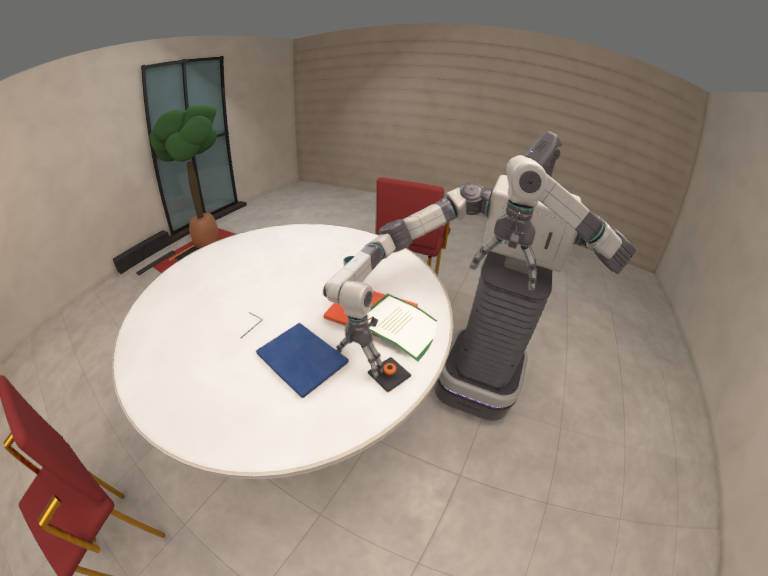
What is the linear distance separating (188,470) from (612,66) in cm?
514.6

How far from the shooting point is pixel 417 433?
150.4cm

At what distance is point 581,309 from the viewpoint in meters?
2.394

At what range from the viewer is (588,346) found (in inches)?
79.38

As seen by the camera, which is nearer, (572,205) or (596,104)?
(572,205)

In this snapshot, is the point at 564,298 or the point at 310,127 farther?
the point at 310,127

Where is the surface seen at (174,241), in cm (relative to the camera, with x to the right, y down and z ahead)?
(-267.1, -59.3, 322.0)

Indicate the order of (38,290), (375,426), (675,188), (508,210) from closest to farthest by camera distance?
1. (508,210)
2. (375,426)
3. (38,290)
4. (675,188)

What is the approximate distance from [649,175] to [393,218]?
3331mm

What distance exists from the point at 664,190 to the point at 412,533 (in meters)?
4.309

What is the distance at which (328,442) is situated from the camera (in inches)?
28.49

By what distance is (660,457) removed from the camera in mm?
1161

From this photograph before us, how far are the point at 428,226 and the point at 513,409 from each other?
1.243 metres

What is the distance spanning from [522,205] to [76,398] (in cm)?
285.2

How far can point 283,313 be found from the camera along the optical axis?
113.4cm

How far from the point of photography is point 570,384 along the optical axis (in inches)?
68.28

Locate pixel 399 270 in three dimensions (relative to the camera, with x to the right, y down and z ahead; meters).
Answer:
(0.072, -0.081, 1.406)

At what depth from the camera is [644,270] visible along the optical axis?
308.7cm

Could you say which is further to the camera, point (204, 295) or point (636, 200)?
point (636, 200)

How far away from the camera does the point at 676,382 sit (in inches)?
63.58

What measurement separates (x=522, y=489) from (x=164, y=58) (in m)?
5.039

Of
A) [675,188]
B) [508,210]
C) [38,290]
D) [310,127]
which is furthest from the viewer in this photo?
[310,127]

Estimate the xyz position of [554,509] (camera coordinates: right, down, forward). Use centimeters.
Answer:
(86.0, 111.8, 107.9)
